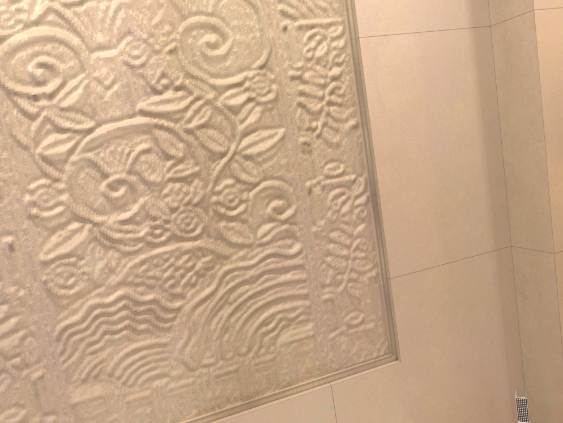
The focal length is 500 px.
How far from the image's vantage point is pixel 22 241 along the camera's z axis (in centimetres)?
108

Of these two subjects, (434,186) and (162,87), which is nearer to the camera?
(162,87)

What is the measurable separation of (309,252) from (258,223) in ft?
0.52

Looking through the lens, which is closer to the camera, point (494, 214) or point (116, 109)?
point (116, 109)

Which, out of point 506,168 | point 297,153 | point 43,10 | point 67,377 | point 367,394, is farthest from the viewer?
point 506,168

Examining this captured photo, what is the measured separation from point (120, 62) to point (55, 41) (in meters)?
0.14

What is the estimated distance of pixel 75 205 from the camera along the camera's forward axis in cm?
111

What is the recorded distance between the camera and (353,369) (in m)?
1.37

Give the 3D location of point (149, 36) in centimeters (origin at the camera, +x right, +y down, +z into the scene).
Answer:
(-30, -39, 114)

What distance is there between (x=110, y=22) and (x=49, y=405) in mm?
860

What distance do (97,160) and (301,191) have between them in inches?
19.5

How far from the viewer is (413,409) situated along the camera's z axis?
143 centimetres

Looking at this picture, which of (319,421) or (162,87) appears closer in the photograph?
(162,87)

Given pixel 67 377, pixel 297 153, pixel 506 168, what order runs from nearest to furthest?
pixel 67 377
pixel 297 153
pixel 506 168

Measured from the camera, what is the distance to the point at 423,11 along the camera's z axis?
4.41 feet

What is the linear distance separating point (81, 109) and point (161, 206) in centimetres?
27

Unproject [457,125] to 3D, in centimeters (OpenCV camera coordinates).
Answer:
(49, -24, 141)

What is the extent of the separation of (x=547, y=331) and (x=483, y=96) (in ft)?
2.29

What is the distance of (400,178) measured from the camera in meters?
1.36

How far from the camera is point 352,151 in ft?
4.37

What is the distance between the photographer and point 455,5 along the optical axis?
1.38 meters

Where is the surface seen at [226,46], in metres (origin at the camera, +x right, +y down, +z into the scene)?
(-0.13, -0.39, 1.20)

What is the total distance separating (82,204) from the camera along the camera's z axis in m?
1.12
